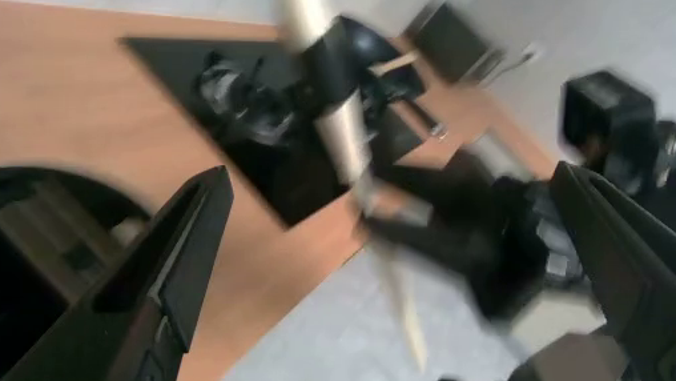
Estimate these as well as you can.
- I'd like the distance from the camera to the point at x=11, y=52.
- From where the picture was taken, the point at x=11, y=52 is about 0.5 meters away.
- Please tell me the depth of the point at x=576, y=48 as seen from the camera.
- The point at x=576, y=48 sits 1.6 meters from the camera.
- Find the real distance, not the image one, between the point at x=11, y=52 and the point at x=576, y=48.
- The point at x=11, y=52 and the point at x=576, y=48 are 1.8 meters apart.
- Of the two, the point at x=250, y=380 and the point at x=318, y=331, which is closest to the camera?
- Comparing how far the point at x=250, y=380 and the point at x=318, y=331 are from the camera, the nearer is the point at x=250, y=380.
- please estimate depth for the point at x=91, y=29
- The point at x=91, y=29 sits 0.6 meters from the camera.
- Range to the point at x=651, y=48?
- The range from the camera to the point at x=651, y=48 is 1.5 meters.
